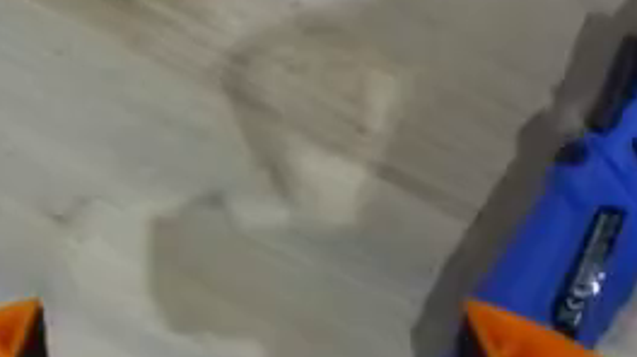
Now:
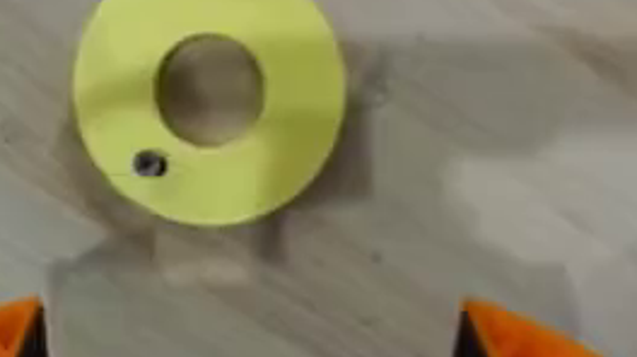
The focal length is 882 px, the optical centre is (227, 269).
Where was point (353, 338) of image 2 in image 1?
[282, 86]
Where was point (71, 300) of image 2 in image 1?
[25, 78]
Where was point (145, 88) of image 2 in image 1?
out of view
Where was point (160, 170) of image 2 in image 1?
out of view
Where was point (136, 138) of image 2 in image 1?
out of view
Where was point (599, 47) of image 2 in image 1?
out of view
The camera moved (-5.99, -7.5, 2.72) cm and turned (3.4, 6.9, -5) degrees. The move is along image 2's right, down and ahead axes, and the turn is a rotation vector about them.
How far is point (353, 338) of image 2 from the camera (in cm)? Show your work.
Match in image 1: (282, 86)
Lens distortion: small
Without the rotation = (282, 86) rotated by (-3.4, -6.9, 5) degrees = (189, 141)
Parallax in y = 141 - 338 = -197 px
Pixels from centre = 141 - 269 = -128 px
Depth = (focal length * move down - pixels from centre * move ahead) / parallax = (882 * (-7.5) - (-128) * 2.72) / (-197) = (-6615 - (-348.16)) / (-197) = -6266.84 / (-197) = 31.8 cm
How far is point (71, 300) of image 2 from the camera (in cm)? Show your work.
Match in image 1: (25, 78)
Lens distortion: small
Without the rotation = (25, 78) rotated by (-3.4, -6.9, 5) degrees = (-71, 105)
Parallax in y = 105 - 300 = -195 px
Pixels from centre = 105 - 269 = -164 px
Depth = (focal length * move down - pixels from centre * move ahead) / parallax = (882 * (-7.5) - (-164) * 2.72) / (-195) = (-6615 - (-446.08)) / (-195) = -6168.92 / (-195) = 31.6 cm
